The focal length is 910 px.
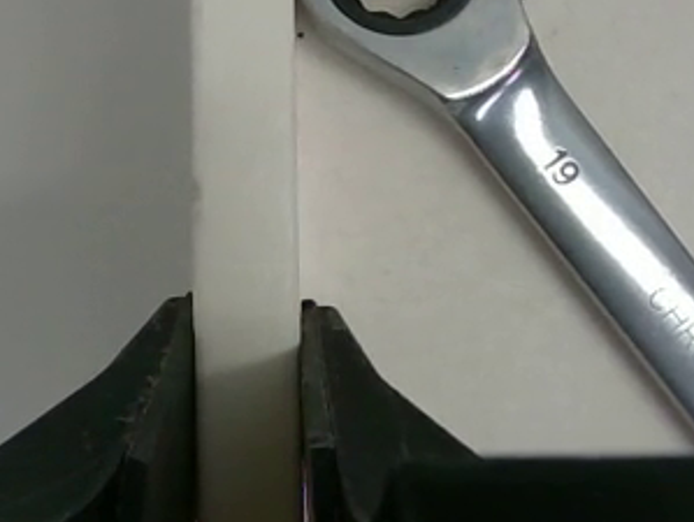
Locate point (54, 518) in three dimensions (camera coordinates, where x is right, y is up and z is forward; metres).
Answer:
(-0.020, -0.017, 0.061)

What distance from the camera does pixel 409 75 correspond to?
6.48 inches

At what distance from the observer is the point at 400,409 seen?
9.6 centimetres

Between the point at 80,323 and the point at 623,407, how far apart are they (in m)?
0.27

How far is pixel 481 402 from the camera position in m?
0.17

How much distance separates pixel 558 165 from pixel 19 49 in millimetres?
297

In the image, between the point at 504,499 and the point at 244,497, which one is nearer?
the point at 504,499

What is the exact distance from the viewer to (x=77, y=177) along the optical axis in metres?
0.39

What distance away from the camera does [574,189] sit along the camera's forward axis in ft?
0.56

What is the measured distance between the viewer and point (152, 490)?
90mm

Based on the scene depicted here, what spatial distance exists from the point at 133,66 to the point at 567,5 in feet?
0.83

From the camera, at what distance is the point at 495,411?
0.17 m

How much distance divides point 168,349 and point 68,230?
29.3 cm

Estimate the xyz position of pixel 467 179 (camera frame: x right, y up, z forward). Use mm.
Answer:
(23, 16, 173)

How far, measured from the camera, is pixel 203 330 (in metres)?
0.13

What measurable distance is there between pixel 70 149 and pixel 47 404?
11.2 centimetres

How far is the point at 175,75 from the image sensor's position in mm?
395

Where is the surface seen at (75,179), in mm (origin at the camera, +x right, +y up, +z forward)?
(-120, 36, 392)

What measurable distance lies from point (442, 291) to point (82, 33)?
27.9 cm
